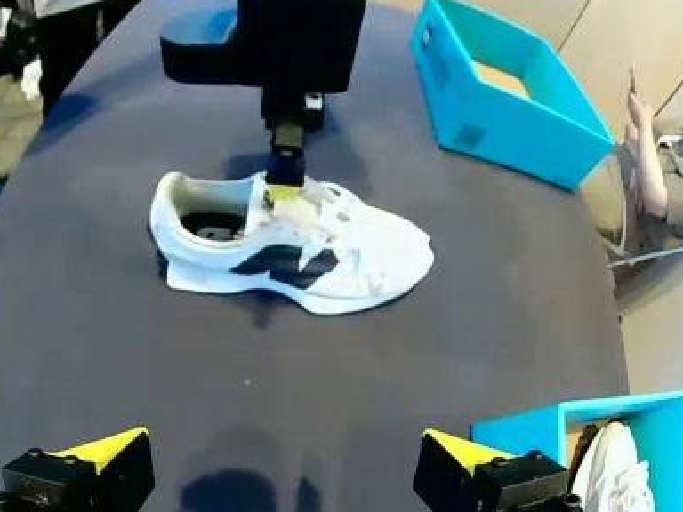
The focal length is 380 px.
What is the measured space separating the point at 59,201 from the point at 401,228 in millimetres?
425

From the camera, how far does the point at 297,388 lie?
1.135 ft

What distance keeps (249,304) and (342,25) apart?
28.6 cm

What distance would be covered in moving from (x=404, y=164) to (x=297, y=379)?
13.30 inches

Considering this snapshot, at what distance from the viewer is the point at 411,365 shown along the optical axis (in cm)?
38.5

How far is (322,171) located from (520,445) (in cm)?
39.3

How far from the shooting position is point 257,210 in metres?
0.311

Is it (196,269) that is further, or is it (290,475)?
(196,269)

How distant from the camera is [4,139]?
4.173ft

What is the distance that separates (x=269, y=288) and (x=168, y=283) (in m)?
0.107

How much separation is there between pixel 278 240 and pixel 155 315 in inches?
6.21

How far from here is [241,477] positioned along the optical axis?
0.291 metres

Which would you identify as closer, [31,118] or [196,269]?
[196,269]

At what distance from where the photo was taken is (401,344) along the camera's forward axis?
0.394 m

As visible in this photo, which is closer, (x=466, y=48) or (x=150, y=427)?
(x=150, y=427)

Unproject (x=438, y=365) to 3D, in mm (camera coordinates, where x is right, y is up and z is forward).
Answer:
(109, -117, 392)

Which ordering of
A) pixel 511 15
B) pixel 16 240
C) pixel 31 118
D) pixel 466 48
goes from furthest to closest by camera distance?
pixel 511 15 > pixel 31 118 > pixel 466 48 > pixel 16 240

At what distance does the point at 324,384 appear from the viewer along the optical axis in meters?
0.354

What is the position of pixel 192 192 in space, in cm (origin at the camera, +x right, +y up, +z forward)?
(-13.8, 6.2, 33.1)

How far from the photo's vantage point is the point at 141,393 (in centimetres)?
30.5

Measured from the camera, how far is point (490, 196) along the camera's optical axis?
1.778 ft

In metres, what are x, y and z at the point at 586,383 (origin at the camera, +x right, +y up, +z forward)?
(0.357, -0.164, 0.430)

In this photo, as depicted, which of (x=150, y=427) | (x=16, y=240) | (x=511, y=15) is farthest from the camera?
(x=511, y=15)
